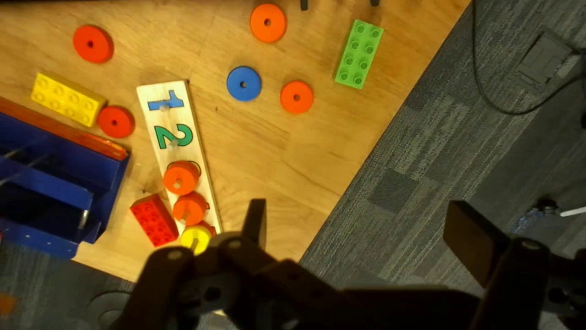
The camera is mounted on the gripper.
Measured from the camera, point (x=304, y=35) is 357 mm away.
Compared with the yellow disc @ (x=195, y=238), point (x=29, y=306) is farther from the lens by 1163 mm.
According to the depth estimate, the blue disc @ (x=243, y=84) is 373 mm from the camera.
